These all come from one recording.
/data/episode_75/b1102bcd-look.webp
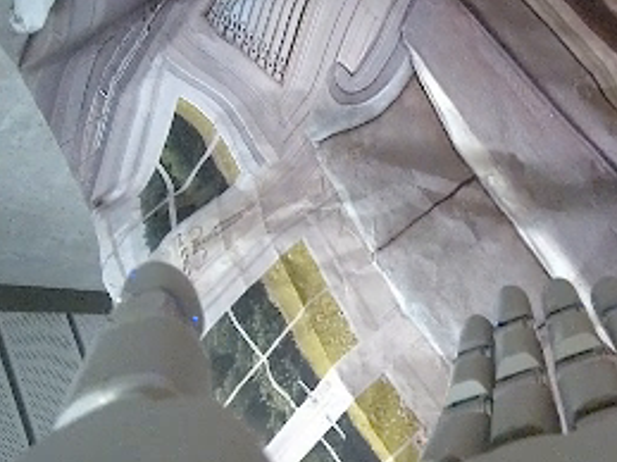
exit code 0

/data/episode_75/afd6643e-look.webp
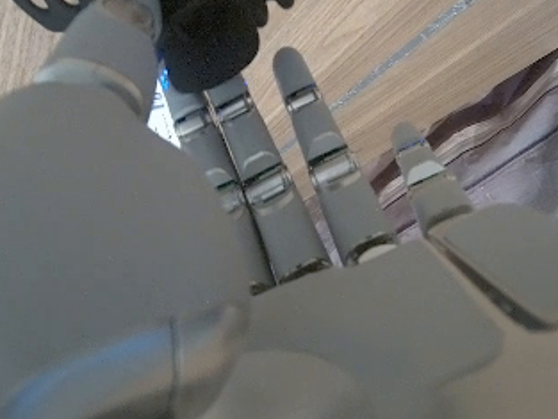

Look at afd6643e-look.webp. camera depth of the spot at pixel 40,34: 0.238 m.
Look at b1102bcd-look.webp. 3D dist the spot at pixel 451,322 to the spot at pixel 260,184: 0.339 m.
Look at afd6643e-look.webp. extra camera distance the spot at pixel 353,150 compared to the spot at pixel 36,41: 0.411 m.
